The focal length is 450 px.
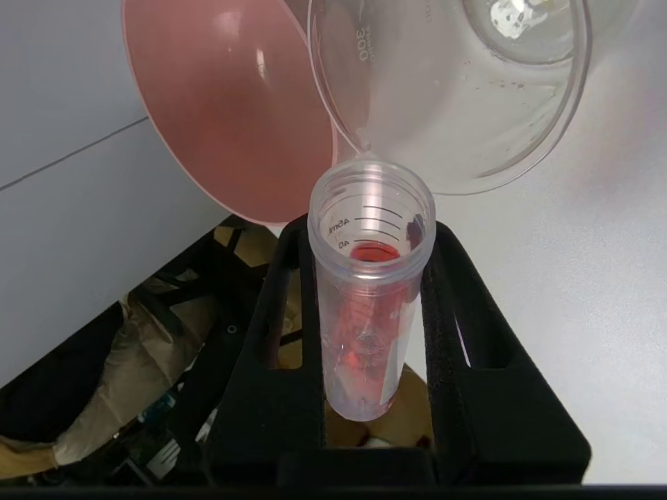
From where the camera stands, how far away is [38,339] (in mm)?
579

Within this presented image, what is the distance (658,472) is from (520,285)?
0.165 metres

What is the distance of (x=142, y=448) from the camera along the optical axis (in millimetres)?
2643

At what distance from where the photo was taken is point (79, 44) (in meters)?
0.307

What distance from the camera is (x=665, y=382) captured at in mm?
260

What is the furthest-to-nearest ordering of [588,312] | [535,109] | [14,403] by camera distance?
1. [14,403]
2. [588,312]
3. [535,109]

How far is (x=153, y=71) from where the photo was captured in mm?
267

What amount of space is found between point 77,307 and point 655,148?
2.153 ft

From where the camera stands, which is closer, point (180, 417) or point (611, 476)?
point (611, 476)

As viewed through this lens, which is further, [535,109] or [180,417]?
[180,417]

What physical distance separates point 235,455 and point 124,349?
1.056m

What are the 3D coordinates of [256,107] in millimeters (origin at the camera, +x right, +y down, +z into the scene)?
(-52, -95, 297)

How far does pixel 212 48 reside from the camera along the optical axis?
10.84 inches

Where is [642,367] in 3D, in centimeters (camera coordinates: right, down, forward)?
(18.2, 6.9, 26.4)

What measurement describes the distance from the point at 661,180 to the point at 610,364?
0.424 ft

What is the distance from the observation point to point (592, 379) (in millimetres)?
292

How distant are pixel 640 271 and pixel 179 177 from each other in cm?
51.9

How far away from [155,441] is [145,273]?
234.9 centimetres

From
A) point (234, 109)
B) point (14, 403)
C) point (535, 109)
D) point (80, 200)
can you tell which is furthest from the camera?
point (14, 403)

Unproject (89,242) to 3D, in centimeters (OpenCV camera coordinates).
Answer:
(-28.3, -0.9, 51.6)

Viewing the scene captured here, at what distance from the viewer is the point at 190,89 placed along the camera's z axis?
0.282 metres

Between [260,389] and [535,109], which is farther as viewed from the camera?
[535,109]

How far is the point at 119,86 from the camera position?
1.215 ft
